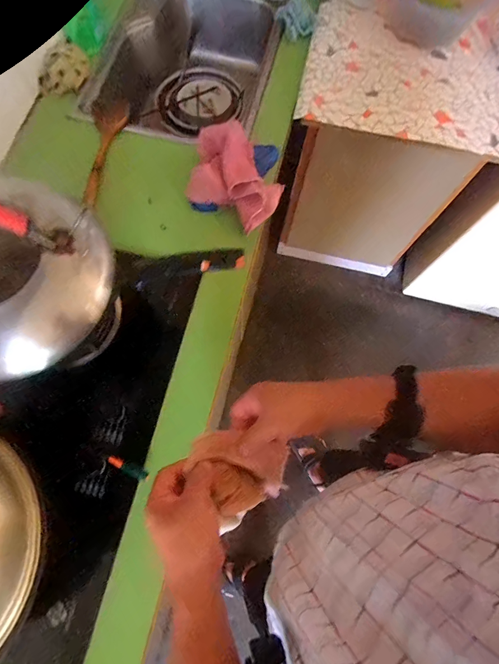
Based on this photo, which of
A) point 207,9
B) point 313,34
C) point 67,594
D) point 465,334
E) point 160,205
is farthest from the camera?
point 465,334

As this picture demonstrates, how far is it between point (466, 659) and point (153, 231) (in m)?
0.753

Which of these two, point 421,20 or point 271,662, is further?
point 421,20

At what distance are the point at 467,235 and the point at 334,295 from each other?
52.9cm

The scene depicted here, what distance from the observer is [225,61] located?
1091 millimetres

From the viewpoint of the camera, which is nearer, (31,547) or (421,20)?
(31,547)

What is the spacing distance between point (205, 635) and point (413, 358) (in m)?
1.428

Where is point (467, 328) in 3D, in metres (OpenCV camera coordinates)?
(0.936, -0.009, 1.519)

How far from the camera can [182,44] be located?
1.061m

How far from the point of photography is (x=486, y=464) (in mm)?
274

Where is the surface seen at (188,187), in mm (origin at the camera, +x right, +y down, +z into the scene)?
(-130, -302, 749)

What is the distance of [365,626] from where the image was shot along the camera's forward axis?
23.0 cm

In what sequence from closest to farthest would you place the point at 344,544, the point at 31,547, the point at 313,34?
1. the point at 344,544
2. the point at 31,547
3. the point at 313,34

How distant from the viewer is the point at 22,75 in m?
0.792

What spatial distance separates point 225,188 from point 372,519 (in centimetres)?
63.5

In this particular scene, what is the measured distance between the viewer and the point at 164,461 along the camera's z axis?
1.947 ft

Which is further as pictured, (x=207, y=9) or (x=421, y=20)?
(x=207, y=9)

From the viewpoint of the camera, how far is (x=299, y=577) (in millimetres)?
312

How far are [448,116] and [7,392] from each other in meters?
1.099

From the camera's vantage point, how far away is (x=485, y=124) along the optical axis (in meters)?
0.861

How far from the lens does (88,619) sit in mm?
517

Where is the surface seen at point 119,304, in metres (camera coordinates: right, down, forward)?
(-0.255, -0.052, 0.673)

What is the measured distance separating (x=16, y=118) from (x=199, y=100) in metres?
0.499
